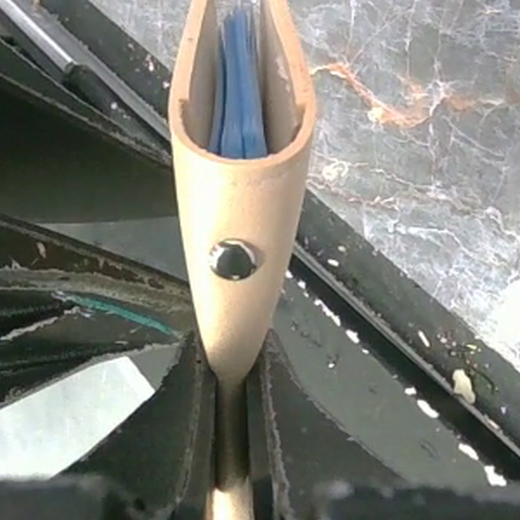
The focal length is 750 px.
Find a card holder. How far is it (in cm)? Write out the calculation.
Pixel: (238, 170)
Endpoints: (176, 178), (307, 164)
Apparent size = √((307 - 176)² + (178 - 164)²) = 132 px
True size ≈ 1.8 cm
Distance = focal length × true size / apparent size = 750 × 1.8 / 132 = 10.2 cm
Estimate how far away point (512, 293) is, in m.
0.248
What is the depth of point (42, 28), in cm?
44.9
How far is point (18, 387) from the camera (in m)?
0.163
